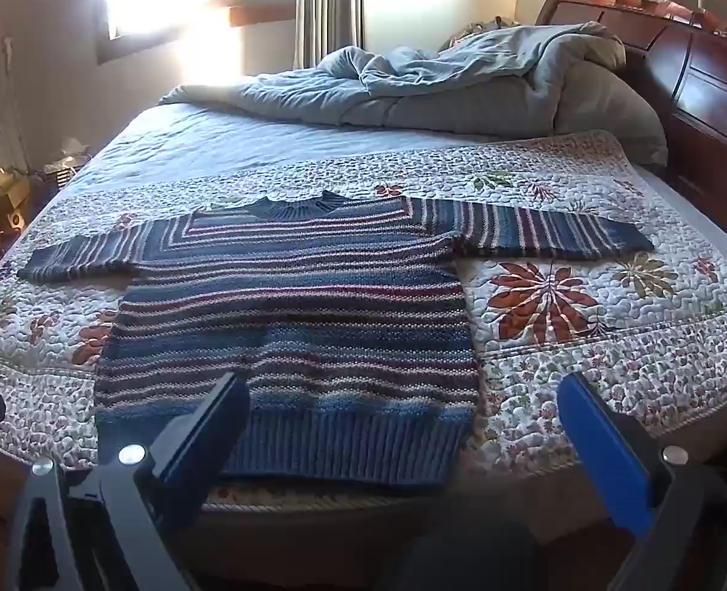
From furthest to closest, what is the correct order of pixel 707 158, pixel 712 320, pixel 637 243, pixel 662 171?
pixel 662 171
pixel 707 158
pixel 637 243
pixel 712 320

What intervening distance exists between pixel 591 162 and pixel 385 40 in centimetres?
155.7

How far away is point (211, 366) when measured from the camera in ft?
1.391

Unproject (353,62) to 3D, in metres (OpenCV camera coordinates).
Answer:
(-0.057, -0.840, 1.166)

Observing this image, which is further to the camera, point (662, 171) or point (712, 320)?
point (662, 171)

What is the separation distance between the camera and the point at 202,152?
1.040m

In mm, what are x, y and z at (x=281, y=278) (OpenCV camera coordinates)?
(-117, -24, 523)

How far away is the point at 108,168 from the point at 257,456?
115.0 centimetres

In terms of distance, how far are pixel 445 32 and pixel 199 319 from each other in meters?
2.170

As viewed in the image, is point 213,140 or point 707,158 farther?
point 213,140

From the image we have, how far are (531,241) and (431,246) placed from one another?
175 mm

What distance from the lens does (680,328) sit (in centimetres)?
41.1

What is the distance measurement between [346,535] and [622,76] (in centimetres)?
150.3

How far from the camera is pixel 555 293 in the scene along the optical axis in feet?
1.565

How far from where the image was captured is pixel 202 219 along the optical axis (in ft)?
2.223

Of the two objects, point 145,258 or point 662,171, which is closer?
point 145,258

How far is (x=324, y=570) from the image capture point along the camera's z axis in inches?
16.49

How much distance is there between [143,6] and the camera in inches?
57.02

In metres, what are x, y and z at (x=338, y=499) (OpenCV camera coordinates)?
(-0.029, 0.196, 0.321)

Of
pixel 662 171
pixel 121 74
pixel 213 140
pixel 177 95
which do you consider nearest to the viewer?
pixel 662 171

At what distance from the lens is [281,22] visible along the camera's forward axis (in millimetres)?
1694

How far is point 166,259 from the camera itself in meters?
0.573

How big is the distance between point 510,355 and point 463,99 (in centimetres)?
80.2
